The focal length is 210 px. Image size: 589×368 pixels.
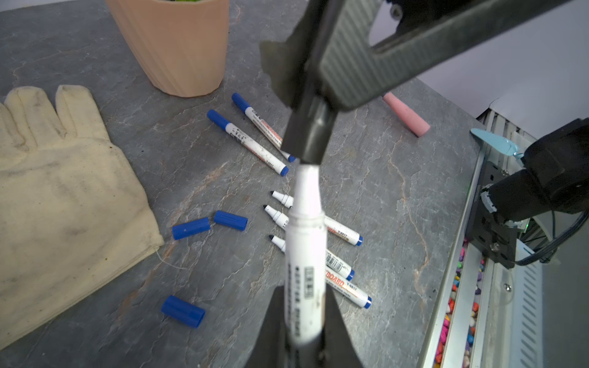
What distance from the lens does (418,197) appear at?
0.321 m

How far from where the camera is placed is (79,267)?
7.03 inches

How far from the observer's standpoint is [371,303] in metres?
0.218

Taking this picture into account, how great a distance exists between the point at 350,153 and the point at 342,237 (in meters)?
0.136

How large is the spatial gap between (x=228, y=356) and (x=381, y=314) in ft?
0.518

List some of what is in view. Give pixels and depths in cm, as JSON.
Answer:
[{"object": "white pen", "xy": [304, 254], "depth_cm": 6.4}, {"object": "black cap", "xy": [307, 136], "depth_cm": 5.8}]

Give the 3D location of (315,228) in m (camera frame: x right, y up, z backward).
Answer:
(0.005, -0.014, -0.064)

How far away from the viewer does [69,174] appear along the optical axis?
20.9 cm

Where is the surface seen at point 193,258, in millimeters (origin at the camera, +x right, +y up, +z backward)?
(-105, -73, -208)

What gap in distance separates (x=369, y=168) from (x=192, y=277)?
10.60 inches

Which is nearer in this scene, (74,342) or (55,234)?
(74,342)

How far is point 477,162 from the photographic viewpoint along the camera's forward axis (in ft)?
1.330

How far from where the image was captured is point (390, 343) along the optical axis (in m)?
0.214

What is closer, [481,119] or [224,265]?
[224,265]

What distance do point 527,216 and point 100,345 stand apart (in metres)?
0.516

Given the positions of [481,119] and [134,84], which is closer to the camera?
[134,84]

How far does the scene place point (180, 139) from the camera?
27.0 cm

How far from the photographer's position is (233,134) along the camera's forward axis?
0.283 m
